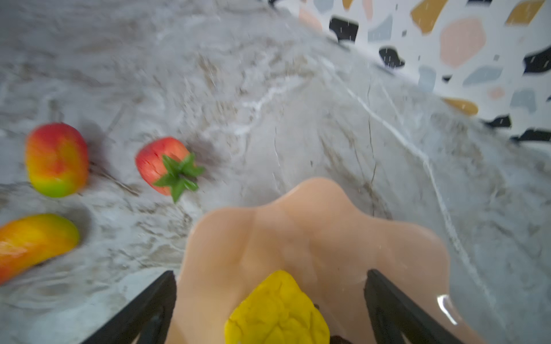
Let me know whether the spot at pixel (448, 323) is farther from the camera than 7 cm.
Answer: Yes.
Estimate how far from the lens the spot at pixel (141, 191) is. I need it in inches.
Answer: 8
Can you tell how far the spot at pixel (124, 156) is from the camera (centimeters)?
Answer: 23
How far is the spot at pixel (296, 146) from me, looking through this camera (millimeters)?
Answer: 254
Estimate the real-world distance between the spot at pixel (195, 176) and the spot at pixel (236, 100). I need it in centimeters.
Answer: 13
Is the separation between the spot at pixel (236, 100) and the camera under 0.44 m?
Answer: Yes.
